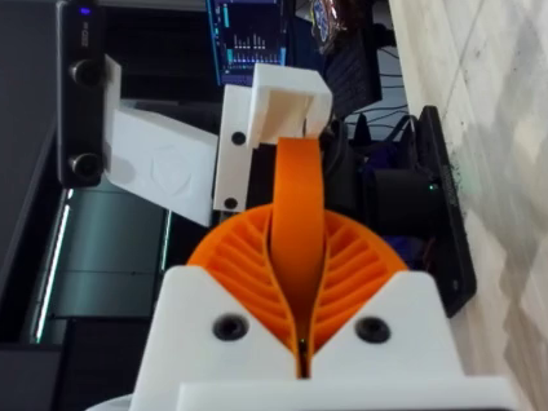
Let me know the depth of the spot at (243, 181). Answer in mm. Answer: 346 mm.
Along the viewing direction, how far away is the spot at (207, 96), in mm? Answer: 4076 mm.
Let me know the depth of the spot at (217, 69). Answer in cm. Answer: 252.4 cm.
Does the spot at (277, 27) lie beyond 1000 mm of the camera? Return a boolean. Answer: True
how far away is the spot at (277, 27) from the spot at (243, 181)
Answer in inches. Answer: 83.2 in.
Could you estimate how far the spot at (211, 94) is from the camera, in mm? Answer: 4053 mm.
